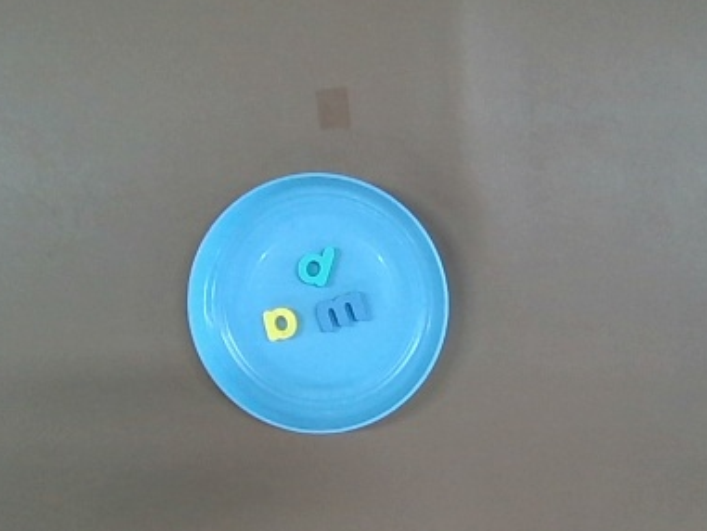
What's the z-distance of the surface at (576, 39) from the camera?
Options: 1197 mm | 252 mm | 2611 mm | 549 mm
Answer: 549 mm
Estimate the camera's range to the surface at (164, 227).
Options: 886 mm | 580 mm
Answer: 580 mm
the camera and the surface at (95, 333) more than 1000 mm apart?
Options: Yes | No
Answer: No
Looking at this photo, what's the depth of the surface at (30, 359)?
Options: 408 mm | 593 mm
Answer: 593 mm
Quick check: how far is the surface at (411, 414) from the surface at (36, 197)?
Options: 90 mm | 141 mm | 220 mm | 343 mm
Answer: 343 mm
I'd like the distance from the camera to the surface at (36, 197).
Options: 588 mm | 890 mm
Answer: 588 mm
